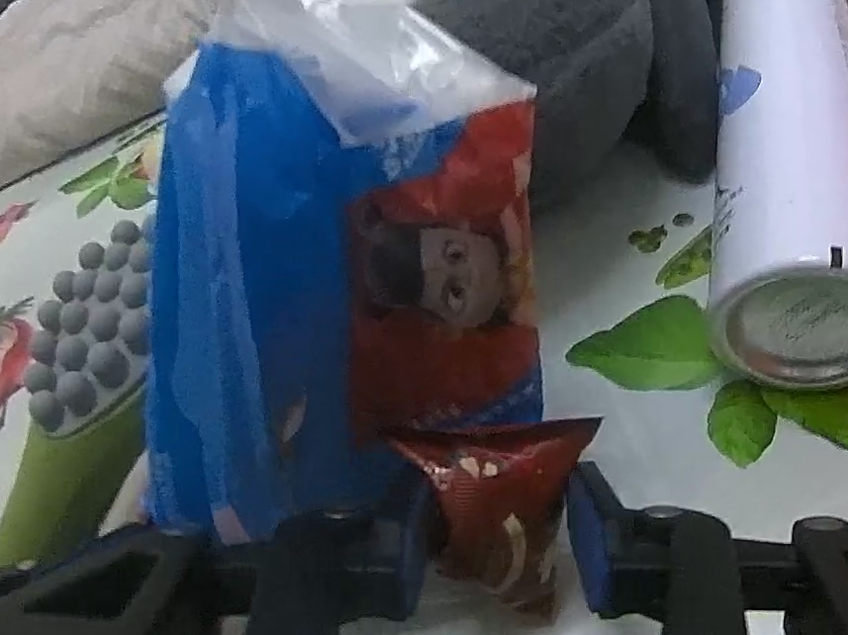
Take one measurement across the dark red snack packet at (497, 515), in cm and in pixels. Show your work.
Actual span ≈ 3.8 cm
Endpoints: (492, 425), (502, 598)
Span in pixels = √((502 - 492)² + (598 - 425)²) = 173 px
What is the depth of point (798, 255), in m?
0.17
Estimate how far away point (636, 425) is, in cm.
21.9
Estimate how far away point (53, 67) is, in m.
0.46
